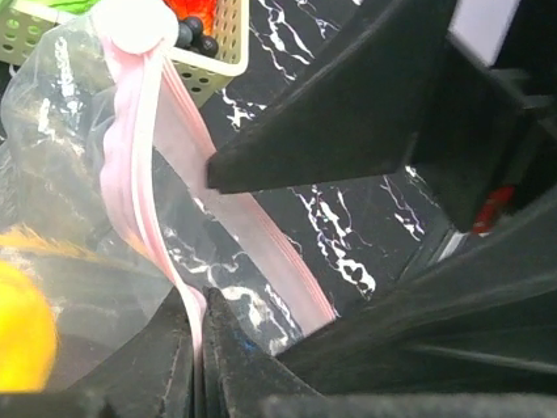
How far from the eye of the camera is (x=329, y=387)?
0.446 ft

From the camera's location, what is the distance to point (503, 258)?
0.12m

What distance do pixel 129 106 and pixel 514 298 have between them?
9.7cm

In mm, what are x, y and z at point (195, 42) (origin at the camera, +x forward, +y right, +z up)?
(441, -66, 129)

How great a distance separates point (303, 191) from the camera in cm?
53.2

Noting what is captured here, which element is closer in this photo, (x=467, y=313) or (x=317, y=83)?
(x=467, y=313)

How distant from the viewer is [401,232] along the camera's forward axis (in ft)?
1.90

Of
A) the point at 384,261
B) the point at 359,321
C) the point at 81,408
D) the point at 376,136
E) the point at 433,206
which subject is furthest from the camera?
the point at 433,206

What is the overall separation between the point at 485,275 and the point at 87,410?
0.328 feet

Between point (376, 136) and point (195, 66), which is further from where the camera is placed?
point (195, 66)

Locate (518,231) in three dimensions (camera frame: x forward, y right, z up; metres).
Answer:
(0.116, 0.046, -0.004)

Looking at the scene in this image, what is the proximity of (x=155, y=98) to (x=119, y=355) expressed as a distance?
0.237 ft

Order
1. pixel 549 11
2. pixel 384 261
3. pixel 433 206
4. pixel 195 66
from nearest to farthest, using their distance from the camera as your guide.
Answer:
1. pixel 549 11
2. pixel 195 66
3. pixel 384 261
4. pixel 433 206

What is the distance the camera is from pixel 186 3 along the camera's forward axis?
1.566ft

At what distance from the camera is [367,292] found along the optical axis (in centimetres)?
53.0

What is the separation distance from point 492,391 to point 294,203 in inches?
14.99

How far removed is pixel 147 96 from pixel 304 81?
60 mm

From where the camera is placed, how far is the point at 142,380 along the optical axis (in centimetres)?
8.0

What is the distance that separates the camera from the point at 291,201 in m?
0.52

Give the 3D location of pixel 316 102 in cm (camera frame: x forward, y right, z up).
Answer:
(18.4, 1.1, 3.3)

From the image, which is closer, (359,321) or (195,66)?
(359,321)

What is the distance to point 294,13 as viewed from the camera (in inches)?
24.30

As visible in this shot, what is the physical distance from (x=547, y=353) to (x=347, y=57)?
0.10 m
